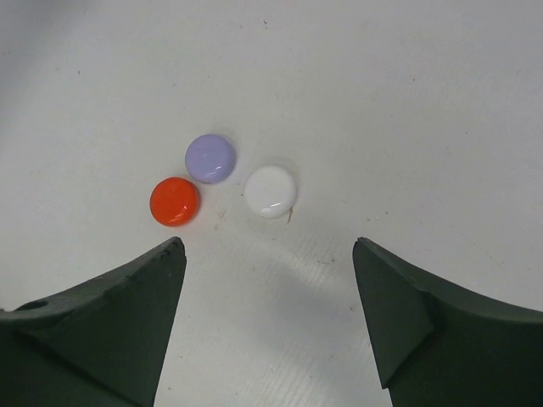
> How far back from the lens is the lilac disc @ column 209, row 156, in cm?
about 31.7 centimetres
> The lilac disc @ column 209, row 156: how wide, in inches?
about 1.9 inches
